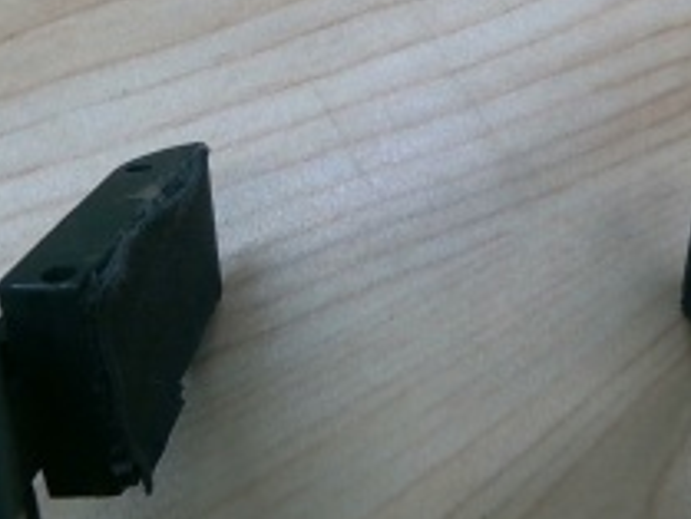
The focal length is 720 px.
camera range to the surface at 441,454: 95 mm
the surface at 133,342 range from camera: 73 mm
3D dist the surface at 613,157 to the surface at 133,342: 77 mm
